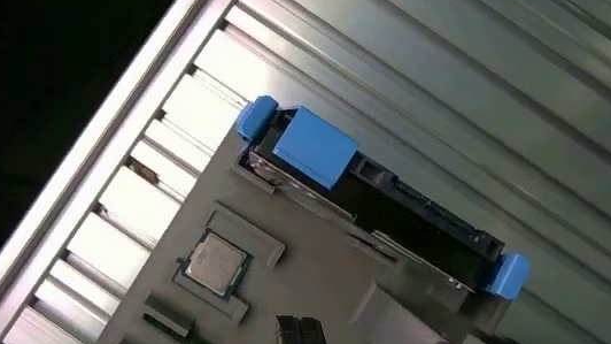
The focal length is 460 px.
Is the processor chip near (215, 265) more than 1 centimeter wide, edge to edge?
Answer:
Yes
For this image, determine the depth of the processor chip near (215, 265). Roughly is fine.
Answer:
31 centimeters
